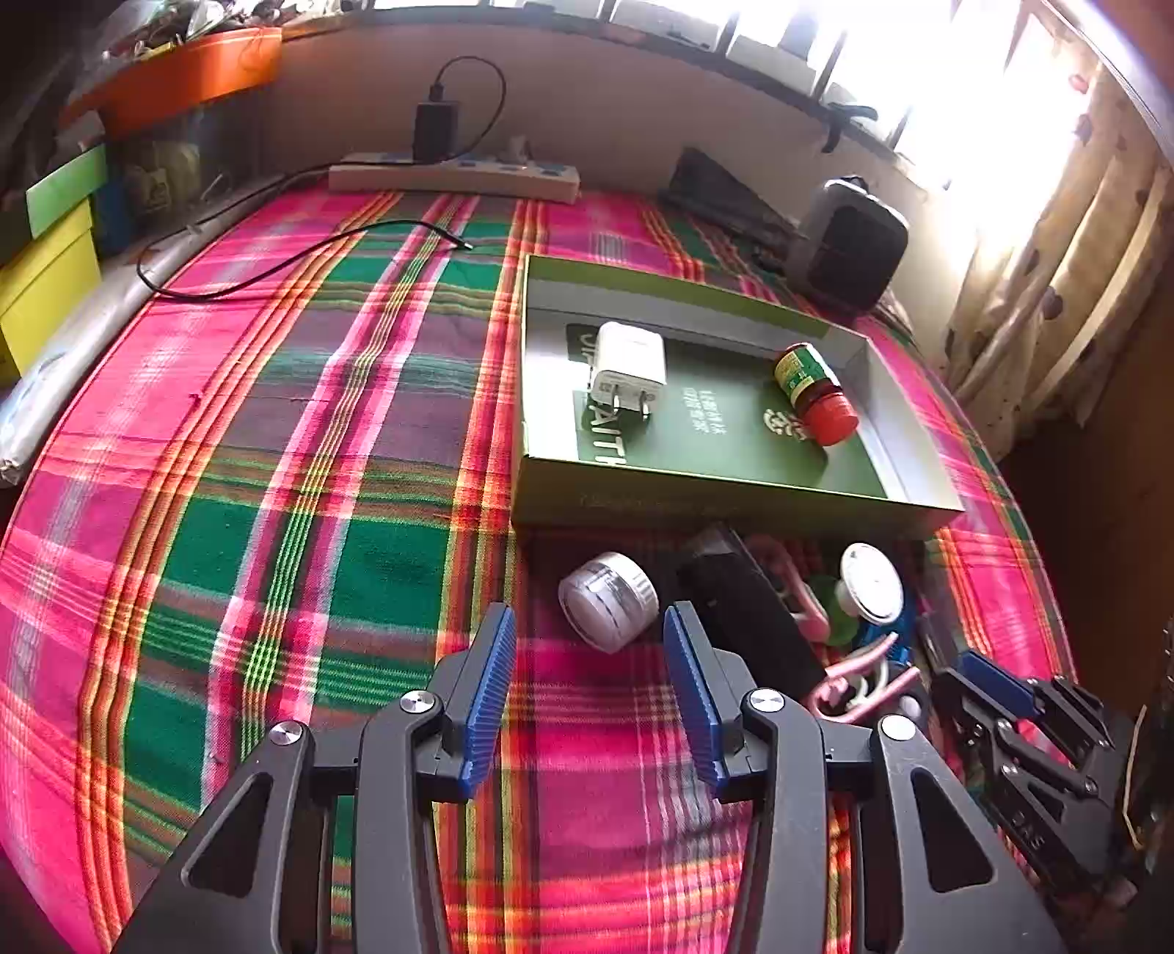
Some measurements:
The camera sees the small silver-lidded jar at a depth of 5in.
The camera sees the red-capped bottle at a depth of 9in.
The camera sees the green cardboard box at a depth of 6in.
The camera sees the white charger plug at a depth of 8in.
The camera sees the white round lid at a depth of 6in.
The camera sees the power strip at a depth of 13in.
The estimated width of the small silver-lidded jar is 1in.
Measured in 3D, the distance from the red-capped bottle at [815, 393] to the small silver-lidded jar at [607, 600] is 7in.
